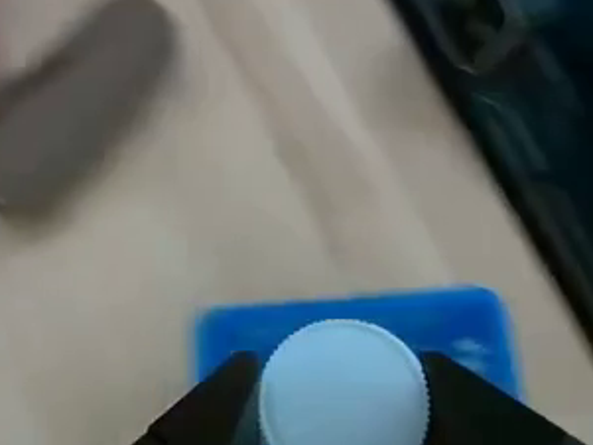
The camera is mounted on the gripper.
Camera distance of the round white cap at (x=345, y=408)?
92 millimetres.
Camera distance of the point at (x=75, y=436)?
256 millimetres.
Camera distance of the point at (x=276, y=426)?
92 millimetres.
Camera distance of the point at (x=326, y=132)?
324 millimetres.
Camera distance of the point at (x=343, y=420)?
91 millimetres.
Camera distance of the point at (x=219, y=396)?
83 millimetres.
